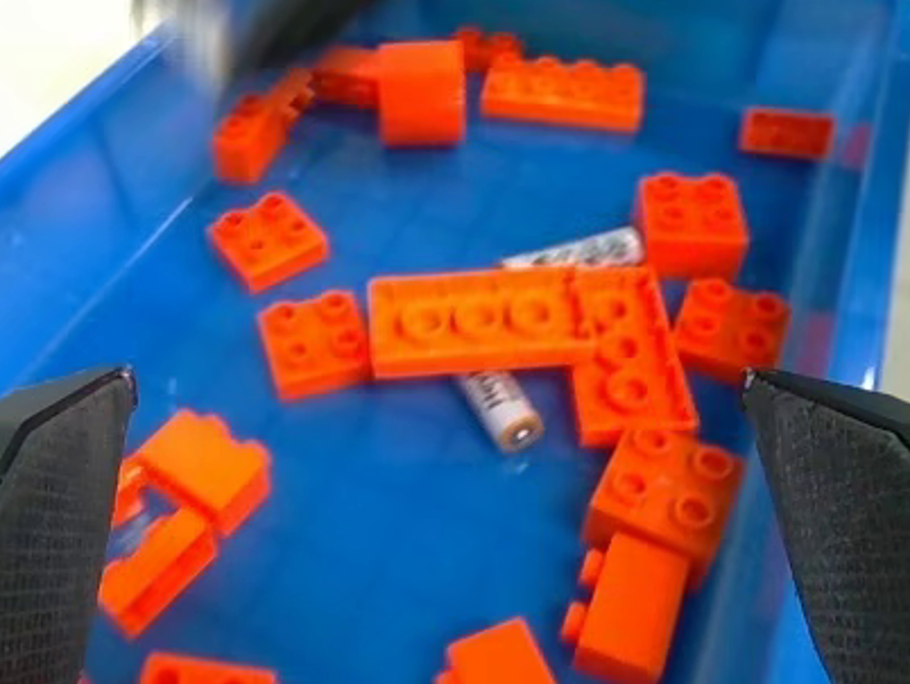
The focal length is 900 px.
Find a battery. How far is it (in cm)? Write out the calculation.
Location: (510, 422)
Opposite edges: (479, 372), (527, 444)
Span in pixels = √((527 - 479)² + (444 - 372)²) = 87 px
Actual span ≈ 2.3 cm
Distance = focal length · actual span / span in pixels = 900 · 2.3 / 87 = 23.8 cm
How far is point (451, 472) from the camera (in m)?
0.238
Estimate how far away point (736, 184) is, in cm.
30.6
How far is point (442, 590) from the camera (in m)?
0.215
